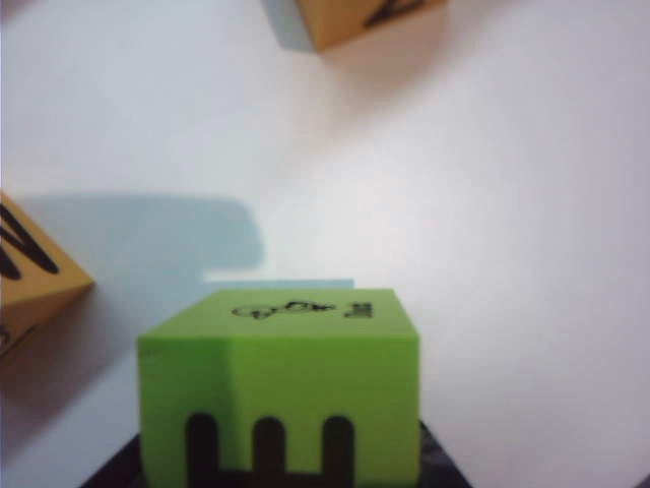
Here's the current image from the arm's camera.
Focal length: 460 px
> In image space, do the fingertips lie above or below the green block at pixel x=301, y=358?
In the photo, the fingertips are below the green block at pixel x=301, y=358.
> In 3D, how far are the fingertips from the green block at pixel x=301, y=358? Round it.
I estimate 0.02 m.
